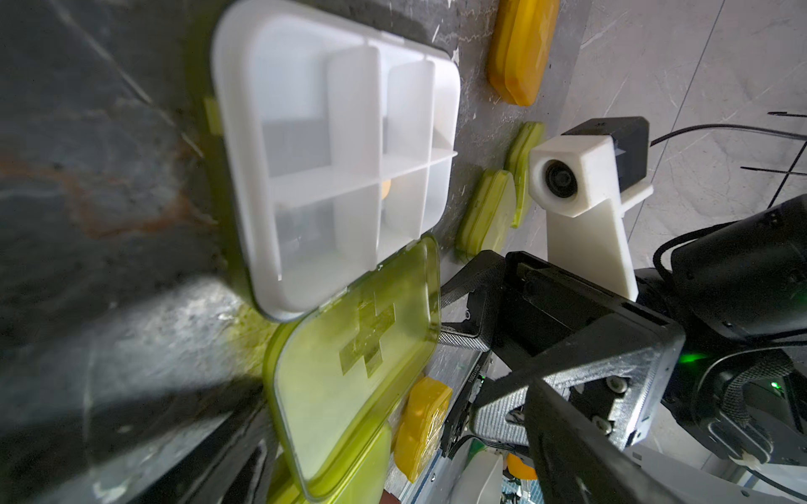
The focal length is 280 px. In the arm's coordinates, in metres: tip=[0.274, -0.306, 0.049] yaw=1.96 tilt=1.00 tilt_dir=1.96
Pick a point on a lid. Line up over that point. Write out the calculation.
Lid: pixel (349, 362)
Where the gripper would land: (340, 361)
Gap right in the image ≈ 0.004 m
Gap up in the image ≈ -0.004 m
Image right, in the arm's axes = (cos(yaw), sin(yaw)) = (cos(1.96), sin(1.96)) = (-0.379, 0.925)
Image up, in the arm's axes = (-sin(yaw), cos(yaw)) = (-0.925, -0.379)
Move = gap right × image right + gap up × image up = 0.004 × (-0.379, 0.925) + (-0.004) × (-0.925, -0.379) = (0.002, 0.005) m
Target = tip + move = (0.274, -0.306) + (0.002, 0.005) = (0.276, -0.301) m
Distance to move = √(0.002² + 0.005²) = 0.005 m
Lined up before moving (within 0.02 m)? 0.005 < 0.02, so yes
